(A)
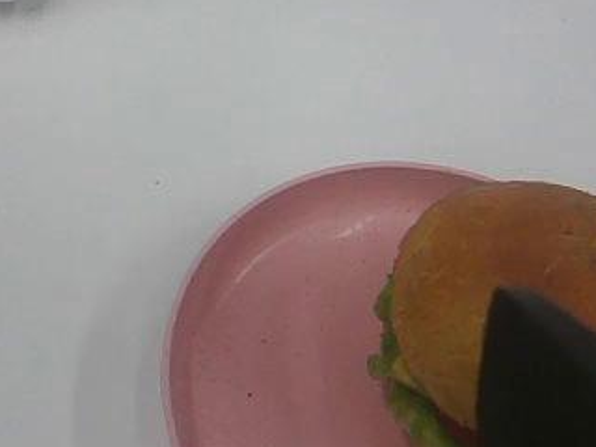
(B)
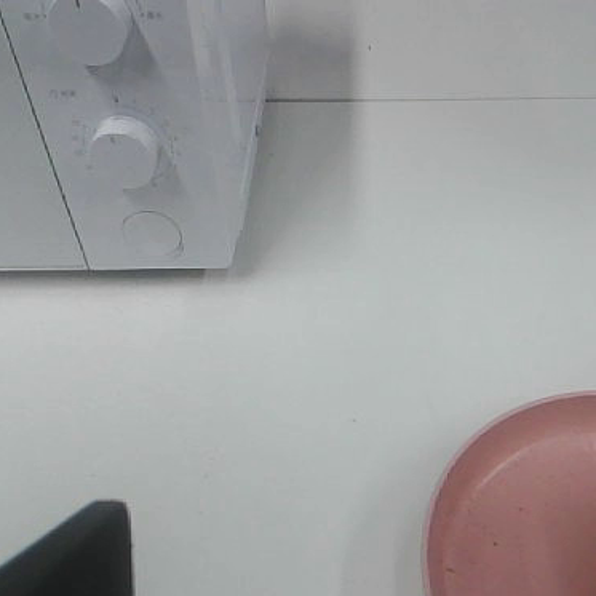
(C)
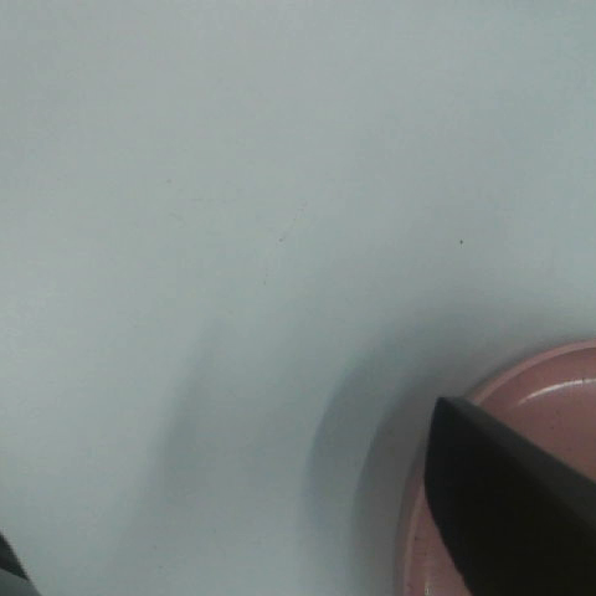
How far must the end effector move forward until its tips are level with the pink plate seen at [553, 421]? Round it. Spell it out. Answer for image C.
five inches
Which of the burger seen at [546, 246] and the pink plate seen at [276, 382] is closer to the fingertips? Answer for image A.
the burger
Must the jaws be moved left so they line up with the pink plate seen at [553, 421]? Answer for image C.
no
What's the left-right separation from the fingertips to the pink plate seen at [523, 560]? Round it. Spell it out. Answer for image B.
right by three inches
